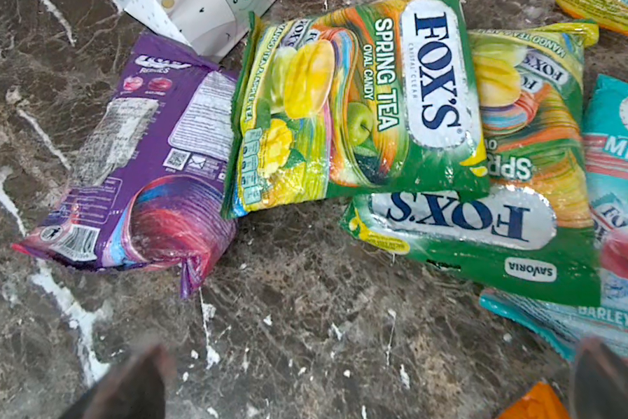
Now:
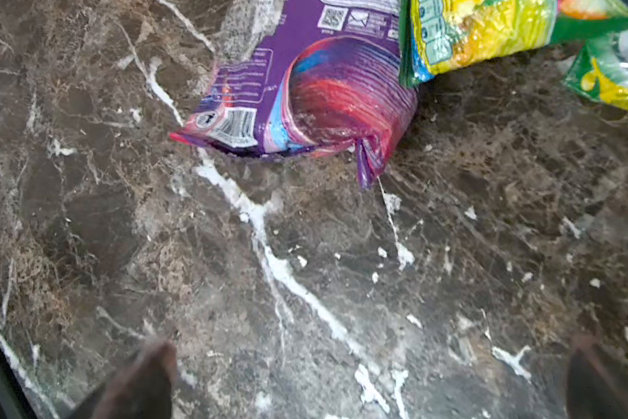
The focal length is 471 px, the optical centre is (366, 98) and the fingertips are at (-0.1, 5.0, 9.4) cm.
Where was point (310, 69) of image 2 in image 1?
[151, 200]
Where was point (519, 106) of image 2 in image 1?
[312, 236]
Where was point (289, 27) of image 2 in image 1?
[139, 162]
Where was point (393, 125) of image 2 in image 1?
[212, 249]
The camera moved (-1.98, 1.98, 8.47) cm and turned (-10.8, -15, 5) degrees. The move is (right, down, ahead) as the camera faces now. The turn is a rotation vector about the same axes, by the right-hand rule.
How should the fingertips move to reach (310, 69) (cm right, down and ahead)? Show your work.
In image 1: (151, 200)
Lens distortion: small, but non-square pixels can throw off triangulation
Estimated depth ~ 21.1 cm
Right of the camera = (x - centre x) * depth / focal length = (310 - 366) * 21.1 / 471 = -2.5 cm
Down from the camera = (y - centre y) * depth / focal length = (69 - 98) * 21.1 / 471 = -1.3 cm
Offset = (right, down, depth) - fingertips = (-2.5, -1.3, 21.1) - (-0.1, 5.0, 9.4) = (-2.4, -6.3, 11.7) cm
Between the fingers? no
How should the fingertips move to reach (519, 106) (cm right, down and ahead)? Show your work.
In image 1: (312, 236)
Lens distortion: small
Corrected for the turn = (312, 236) rotated by (10.8, 15, -5) degrees = (444, 143)
Parallax in x = 444 - 519 = -75 px
Pixels from centre = 444 - 366 = 78 px
Depth = (focal length * move right - pixels from centre * move ahead) / parallax = (471 * (-1.98) - 78 * 8.47) / (-75) = (-932.58 - 660.66) / (-75) = -1593.24 / (-75) = 21.2 cm
Right of the camera = (x - centre x) * depth / focal length = (519 - 366) * 21.2 / 471 = 6.9 cm
Down from the camera = (y - centre y) * depth / focal length = (106 - 98) * 21.2 / 471 = 0.4 cm
Offset = (right, down, depth) - fingertips = (6.9, 0.4, 21.2) - (-0.1, 5.0, 9.4) = (7.0, -4.6, 11.8) cm
Between the fingers? no
